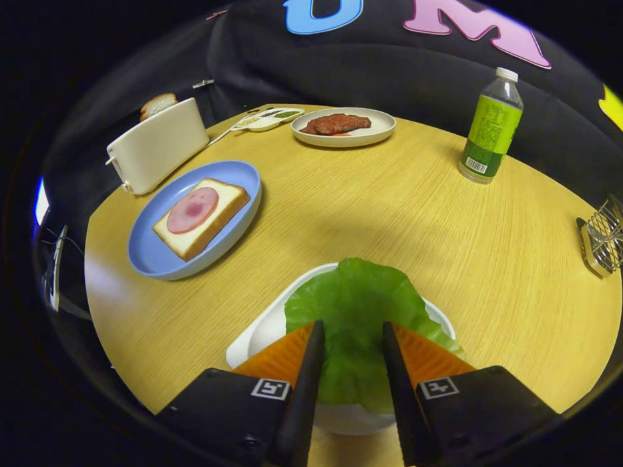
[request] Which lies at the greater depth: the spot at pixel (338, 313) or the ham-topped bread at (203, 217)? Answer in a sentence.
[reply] The ham-topped bread at (203, 217) is more distant.
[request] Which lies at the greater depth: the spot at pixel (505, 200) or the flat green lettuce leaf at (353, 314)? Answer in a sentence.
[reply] The spot at pixel (505, 200) is more distant.
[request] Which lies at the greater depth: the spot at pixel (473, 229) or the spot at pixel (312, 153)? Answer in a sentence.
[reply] The spot at pixel (312, 153) is more distant.
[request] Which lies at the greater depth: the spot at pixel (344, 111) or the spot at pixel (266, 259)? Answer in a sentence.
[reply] The spot at pixel (344, 111) is more distant.
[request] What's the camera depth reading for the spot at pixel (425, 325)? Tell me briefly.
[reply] Looks like 121mm.
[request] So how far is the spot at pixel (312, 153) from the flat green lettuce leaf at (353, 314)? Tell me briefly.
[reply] About 286mm apart.
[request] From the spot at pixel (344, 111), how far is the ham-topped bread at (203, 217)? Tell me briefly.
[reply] Close to 399mm.
